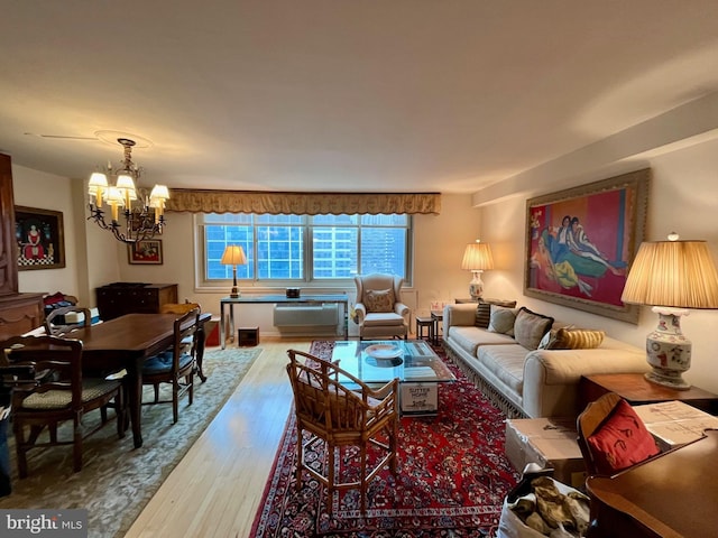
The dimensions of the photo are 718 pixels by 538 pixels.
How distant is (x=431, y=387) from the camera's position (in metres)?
2.67

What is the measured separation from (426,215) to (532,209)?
1710 mm

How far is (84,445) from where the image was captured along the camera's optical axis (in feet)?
7.42

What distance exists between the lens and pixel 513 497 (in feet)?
4.15

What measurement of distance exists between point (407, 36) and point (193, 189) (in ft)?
14.3

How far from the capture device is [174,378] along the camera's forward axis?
8.25 feet

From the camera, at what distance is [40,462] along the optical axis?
2.05 meters

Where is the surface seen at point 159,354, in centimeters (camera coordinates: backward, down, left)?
(-284, 78, 180)

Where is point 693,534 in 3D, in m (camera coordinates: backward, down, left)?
(-0.77, 0.65, -0.82)

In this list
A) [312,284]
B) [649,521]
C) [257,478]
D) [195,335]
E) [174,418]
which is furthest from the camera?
[312,284]

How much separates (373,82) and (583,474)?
2388mm

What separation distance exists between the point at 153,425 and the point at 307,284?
10.1ft

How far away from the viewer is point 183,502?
5.75 feet

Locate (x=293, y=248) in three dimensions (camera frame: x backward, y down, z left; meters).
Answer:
(-5.30, -0.35, 1.11)

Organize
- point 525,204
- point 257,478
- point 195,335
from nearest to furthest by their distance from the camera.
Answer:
point 257,478 → point 195,335 → point 525,204

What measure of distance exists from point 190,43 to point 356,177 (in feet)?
8.81

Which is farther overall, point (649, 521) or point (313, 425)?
point (313, 425)

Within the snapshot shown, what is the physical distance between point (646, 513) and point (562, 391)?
1.41 meters

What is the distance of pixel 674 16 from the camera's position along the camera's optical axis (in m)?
1.18

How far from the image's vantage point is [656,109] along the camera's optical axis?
6.47ft

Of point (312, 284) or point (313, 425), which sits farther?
point (312, 284)

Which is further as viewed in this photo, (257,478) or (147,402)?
(147,402)

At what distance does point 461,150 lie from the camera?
2869 mm
